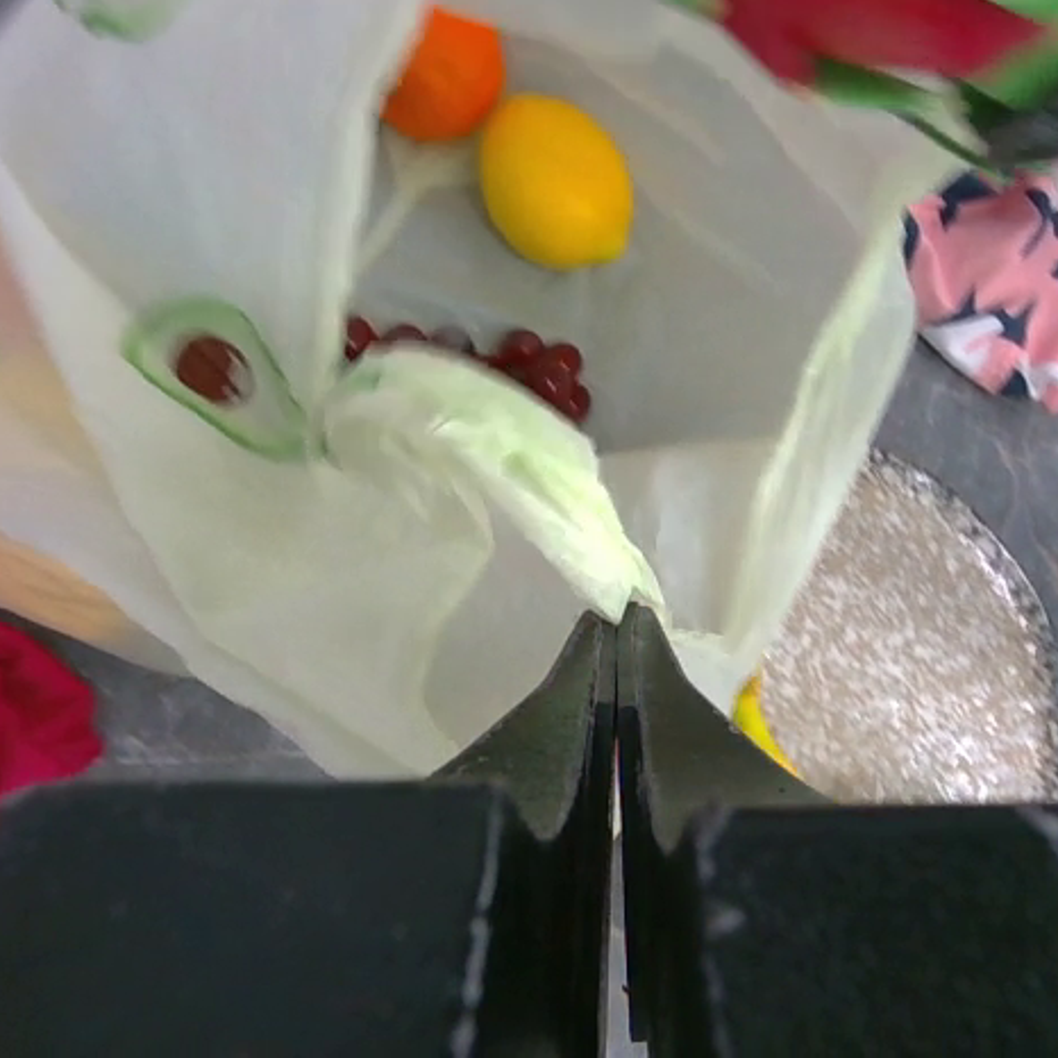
the lemon at [557, 185] depth estimate: 40.9 cm
the red fruit at [359, 337] z-depth: 38.7 cm
the orange at [450, 82] distance to camera: 39.7 cm
